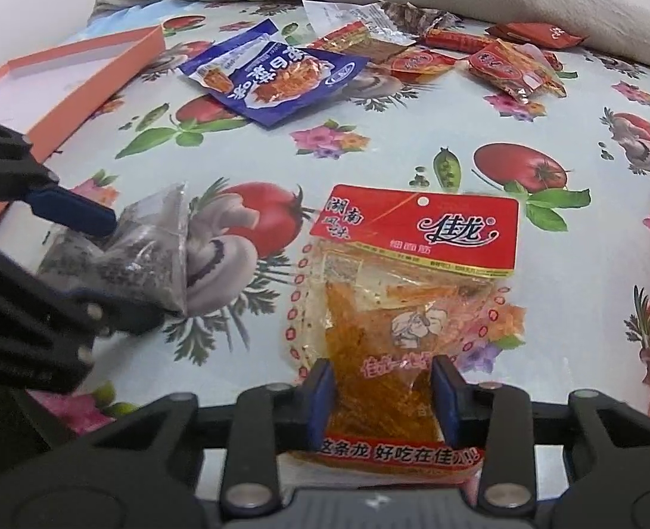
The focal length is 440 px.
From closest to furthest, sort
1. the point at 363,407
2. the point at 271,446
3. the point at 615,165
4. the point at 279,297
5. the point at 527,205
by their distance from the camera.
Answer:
the point at 271,446 → the point at 363,407 → the point at 279,297 → the point at 527,205 → the point at 615,165

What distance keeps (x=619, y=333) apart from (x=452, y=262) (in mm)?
94

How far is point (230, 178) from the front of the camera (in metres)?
0.277

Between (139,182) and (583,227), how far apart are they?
0.951 ft

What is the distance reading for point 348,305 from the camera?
0.522ft

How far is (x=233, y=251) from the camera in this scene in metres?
0.231

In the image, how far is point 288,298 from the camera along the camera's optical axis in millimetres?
209

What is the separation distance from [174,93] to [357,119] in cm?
19.0

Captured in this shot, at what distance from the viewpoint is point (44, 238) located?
0.831 ft

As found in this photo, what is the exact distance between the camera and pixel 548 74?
1.171ft

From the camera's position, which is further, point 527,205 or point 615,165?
point 615,165

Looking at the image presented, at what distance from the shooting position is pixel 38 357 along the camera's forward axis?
0.119 metres

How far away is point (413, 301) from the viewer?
0.509 ft

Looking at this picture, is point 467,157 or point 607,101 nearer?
point 467,157

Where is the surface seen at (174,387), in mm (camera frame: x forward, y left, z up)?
(179, 66, -53)

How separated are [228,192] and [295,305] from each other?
117 mm

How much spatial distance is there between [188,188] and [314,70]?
17.7 centimetres

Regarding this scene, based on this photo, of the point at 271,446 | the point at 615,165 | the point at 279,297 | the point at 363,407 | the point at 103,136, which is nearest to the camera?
the point at 271,446

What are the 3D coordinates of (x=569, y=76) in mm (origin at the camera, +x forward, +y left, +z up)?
(398, -261, 208)

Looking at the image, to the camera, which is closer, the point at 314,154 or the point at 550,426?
the point at 550,426

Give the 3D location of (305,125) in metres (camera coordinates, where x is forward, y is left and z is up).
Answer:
(0.325, 0.016, 0.105)

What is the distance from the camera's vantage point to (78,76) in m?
0.456
